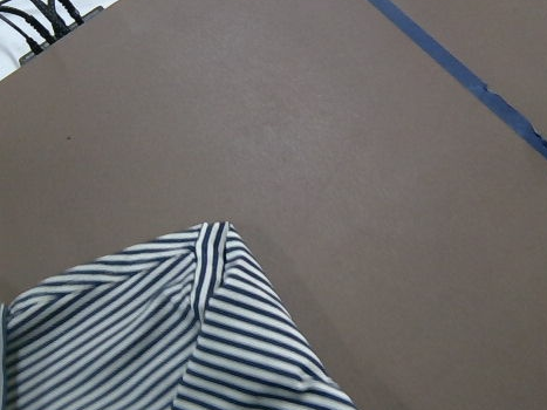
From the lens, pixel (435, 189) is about 294 mm away.
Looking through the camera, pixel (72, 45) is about 384 mm away.
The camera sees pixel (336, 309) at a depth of 279 mm.
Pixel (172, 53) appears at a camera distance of 365 mm.
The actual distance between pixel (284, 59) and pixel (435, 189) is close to 129 mm.
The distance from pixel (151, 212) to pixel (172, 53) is 116 mm.
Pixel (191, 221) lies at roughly 313 mm from the camera.
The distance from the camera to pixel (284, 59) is 346 mm.
